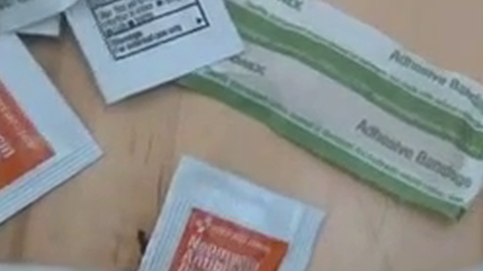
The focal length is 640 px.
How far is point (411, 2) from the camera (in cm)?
15.1
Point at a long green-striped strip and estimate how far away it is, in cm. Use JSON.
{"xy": [269, 34], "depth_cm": 14.3}
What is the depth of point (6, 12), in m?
0.132
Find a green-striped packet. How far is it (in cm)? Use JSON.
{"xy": [390, 116], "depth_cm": 14.4}
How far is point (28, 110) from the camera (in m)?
0.130
